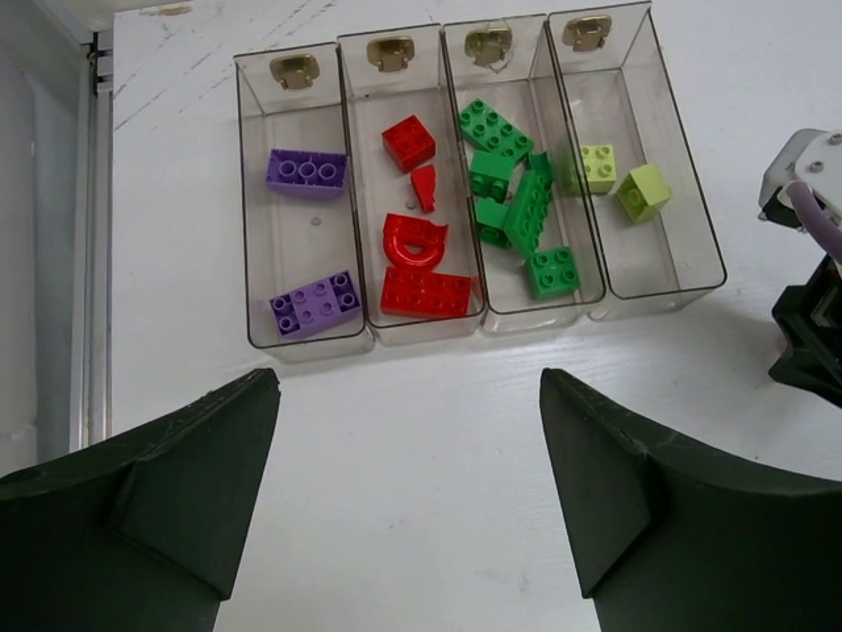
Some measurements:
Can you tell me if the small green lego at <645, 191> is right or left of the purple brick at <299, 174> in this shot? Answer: Right.
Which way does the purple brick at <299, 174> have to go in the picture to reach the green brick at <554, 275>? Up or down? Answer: Down.
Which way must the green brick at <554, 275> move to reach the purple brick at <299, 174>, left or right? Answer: Left.
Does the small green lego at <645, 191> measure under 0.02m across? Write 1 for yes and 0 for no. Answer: 0
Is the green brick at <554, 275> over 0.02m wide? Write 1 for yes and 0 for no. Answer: 1
